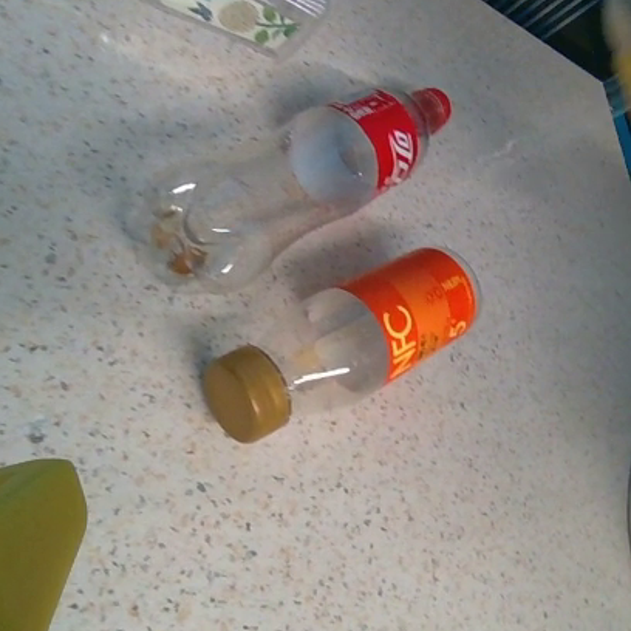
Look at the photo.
In image terms, to be aligned with the gripper, the red-label bottle located at (294, 189) must travel to the right.
Measured along the camera's axes, the move that sends the red-label bottle located at (294, 189) to where the orange-label bottle located at (379, 336) is comes to 0.040 metres to the right, 0.070 metres down and 0.000 metres forward.
